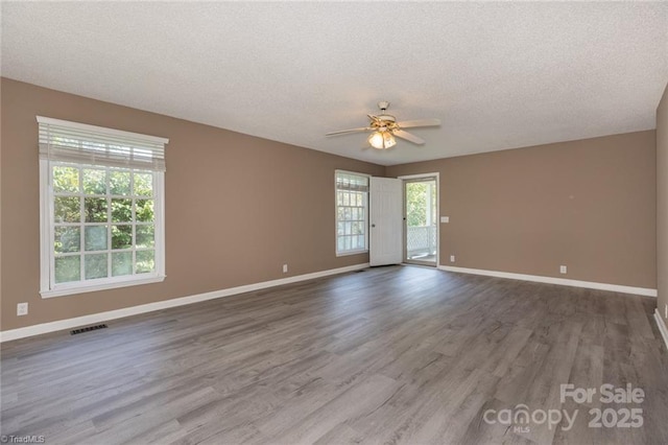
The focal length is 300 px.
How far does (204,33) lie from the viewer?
2225 mm

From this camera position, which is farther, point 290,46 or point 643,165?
point 643,165

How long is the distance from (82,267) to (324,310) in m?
2.81

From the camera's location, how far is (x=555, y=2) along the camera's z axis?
186 cm

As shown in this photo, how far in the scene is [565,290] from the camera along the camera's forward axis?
4812 millimetres

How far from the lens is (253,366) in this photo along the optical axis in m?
2.46

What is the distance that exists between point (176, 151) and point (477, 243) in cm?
570

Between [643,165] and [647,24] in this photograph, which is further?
[643,165]

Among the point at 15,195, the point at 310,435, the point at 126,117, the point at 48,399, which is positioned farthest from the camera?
the point at 126,117

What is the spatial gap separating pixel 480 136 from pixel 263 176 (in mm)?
3610

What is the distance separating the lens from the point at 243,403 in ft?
6.46

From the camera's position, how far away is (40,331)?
311cm

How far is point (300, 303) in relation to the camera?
4191 mm

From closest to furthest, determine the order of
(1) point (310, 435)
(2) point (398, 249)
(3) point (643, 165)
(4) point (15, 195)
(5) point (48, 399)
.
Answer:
(1) point (310, 435), (5) point (48, 399), (4) point (15, 195), (3) point (643, 165), (2) point (398, 249)

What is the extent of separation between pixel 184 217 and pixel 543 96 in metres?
4.59

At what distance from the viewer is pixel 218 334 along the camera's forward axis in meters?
3.10

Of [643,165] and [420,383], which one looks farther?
[643,165]

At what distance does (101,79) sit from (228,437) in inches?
131

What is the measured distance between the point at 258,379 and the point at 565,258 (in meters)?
5.47

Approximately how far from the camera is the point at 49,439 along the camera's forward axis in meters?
1.65

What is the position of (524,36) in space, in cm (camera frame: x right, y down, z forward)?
(138, -135, 220)

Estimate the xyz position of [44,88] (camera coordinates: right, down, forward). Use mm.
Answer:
(-2983, -1381, 3117)

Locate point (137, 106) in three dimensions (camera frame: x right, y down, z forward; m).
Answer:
(-2.36, -1.40, 3.64)
